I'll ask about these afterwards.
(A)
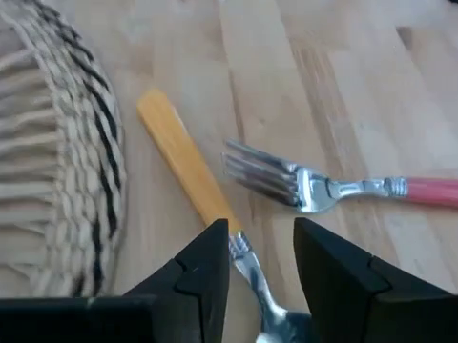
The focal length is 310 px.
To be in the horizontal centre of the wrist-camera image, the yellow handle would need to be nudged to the right.
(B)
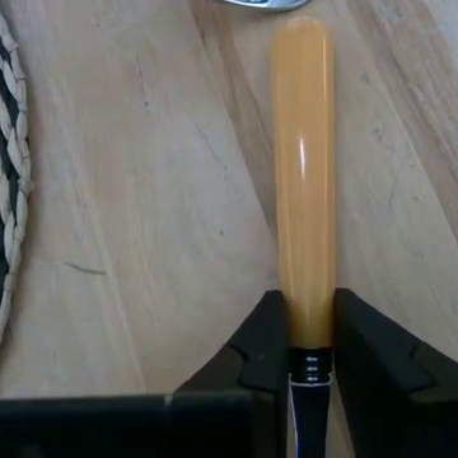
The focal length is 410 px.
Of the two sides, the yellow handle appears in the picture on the right.
